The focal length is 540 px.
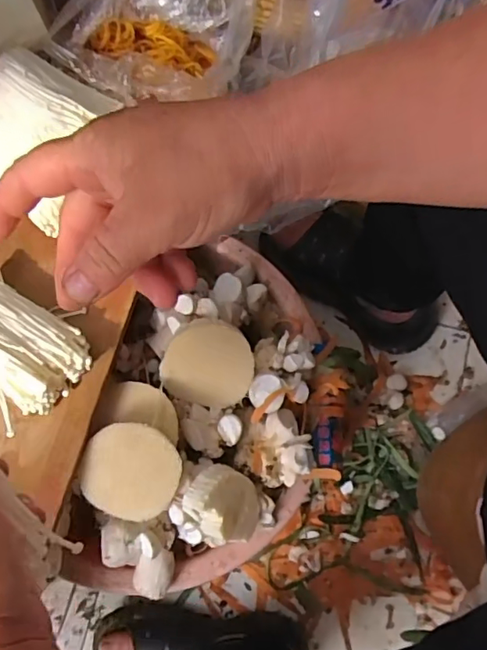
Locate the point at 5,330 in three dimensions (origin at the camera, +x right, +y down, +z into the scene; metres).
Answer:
(-0.187, 0.005, 0.412)

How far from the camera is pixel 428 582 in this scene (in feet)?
2.21

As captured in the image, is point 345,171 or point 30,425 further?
point 30,425

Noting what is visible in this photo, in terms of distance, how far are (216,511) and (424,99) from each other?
34.8 cm

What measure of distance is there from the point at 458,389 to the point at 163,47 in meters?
0.55

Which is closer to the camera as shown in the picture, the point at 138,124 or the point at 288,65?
the point at 138,124

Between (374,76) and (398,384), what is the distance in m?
0.54

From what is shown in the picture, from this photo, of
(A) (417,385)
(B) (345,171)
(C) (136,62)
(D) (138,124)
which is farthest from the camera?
(A) (417,385)

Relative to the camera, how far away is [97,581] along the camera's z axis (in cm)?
49.9

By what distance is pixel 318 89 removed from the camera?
235 mm

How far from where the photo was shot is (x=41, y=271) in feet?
1.52

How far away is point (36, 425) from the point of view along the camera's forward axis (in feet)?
1.43

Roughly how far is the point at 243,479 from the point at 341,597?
0.973 feet

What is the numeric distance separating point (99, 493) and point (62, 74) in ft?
1.13

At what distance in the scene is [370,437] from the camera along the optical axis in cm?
69.9

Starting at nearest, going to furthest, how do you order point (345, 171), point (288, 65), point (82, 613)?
point (345, 171)
point (288, 65)
point (82, 613)

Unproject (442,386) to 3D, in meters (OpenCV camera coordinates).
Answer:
(0.267, 0.084, 0.743)

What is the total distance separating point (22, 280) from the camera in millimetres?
451

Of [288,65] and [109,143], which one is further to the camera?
[288,65]

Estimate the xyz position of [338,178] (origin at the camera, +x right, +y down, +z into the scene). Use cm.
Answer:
(4.4, -6.8, 26.1)

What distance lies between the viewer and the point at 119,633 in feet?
1.95

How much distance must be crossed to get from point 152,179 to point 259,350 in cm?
33.6

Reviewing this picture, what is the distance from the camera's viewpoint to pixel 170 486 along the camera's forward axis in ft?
1.47
